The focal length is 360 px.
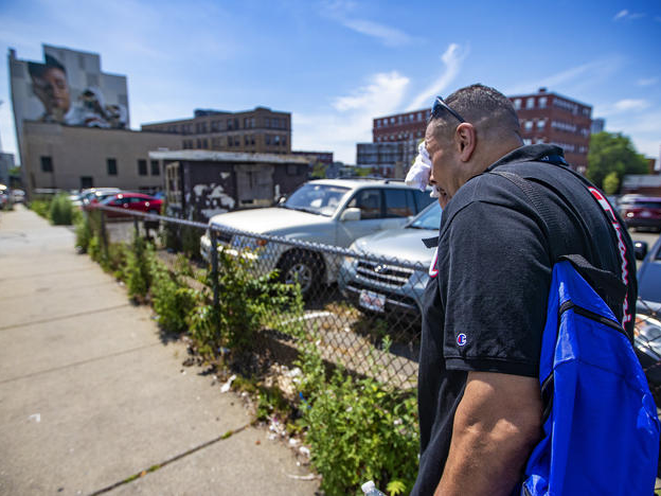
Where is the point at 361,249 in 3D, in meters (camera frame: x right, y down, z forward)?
(0.39, 0.02, 4.55)

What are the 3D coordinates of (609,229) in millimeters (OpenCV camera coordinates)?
(816, -54, 1051)

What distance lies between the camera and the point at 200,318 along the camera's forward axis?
3.72 m

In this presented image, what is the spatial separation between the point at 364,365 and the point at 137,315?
3589mm

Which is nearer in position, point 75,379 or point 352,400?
point 352,400

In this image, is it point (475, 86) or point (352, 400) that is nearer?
point (475, 86)

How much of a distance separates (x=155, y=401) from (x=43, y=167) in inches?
1847

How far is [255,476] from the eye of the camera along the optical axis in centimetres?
241

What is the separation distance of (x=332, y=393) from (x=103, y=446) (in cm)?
175

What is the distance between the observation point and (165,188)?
398 inches

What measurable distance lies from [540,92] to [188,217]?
82241mm

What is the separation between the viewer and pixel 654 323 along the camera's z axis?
225cm

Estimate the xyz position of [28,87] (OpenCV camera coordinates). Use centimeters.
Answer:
(-5042, -2678, 6151)

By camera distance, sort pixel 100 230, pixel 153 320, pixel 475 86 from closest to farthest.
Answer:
pixel 475 86, pixel 153 320, pixel 100 230

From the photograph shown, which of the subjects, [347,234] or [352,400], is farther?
[347,234]

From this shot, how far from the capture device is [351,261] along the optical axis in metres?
4.45

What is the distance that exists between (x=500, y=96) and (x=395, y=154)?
3053 cm

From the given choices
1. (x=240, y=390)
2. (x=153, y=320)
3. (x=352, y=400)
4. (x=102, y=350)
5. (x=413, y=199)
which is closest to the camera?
(x=352, y=400)

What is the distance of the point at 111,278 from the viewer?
713cm

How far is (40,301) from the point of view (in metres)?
5.80

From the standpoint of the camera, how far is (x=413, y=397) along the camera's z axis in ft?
7.37

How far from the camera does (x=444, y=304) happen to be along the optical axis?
1005 millimetres

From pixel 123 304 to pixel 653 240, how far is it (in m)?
20.6
